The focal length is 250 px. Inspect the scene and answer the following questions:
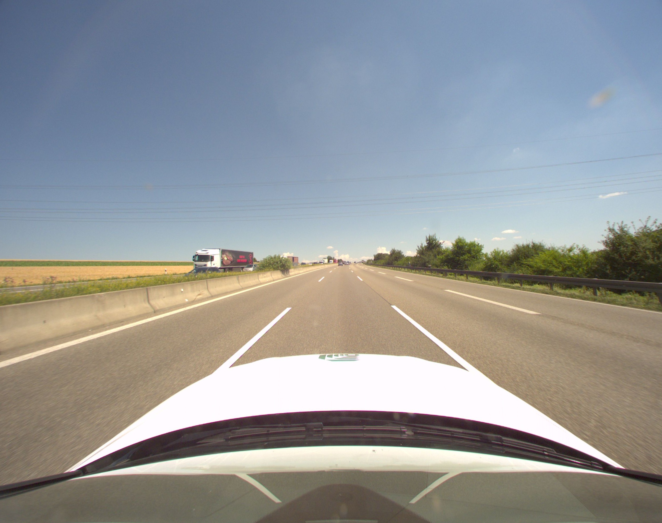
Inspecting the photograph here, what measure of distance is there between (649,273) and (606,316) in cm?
745

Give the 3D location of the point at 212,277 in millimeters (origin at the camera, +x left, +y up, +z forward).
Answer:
(6194, -850, 12436)

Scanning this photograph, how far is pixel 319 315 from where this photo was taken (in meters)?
7.22

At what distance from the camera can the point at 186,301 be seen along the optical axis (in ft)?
31.1

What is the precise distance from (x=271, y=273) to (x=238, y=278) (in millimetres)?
7000

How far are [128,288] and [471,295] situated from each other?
1292 cm

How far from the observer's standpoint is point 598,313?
6952 millimetres

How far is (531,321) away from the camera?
6165 mm

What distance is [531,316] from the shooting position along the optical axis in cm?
667

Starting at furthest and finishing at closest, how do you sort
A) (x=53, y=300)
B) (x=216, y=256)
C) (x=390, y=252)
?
(x=390, y=252) > (x=216, y=256) > (x=53, y=300)

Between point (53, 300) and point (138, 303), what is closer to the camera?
point (53, 300)

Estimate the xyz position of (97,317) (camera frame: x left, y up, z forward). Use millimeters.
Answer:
(5870, -1398, 6103)

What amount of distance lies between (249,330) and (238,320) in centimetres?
110

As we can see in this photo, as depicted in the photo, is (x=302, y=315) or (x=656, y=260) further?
(x=656, y=260)

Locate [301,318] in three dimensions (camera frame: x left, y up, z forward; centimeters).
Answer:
(93, -158, 679)

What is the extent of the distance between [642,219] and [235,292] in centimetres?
2015

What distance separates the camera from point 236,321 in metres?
6.50

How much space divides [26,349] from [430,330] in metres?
7.78

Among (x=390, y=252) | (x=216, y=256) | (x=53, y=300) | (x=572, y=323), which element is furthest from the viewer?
(x=390, y=252)

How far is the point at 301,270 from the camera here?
38.2 metres

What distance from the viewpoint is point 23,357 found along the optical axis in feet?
13.8

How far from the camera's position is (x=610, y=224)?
12082 mm

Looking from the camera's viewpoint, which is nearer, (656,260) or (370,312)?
(370,312)
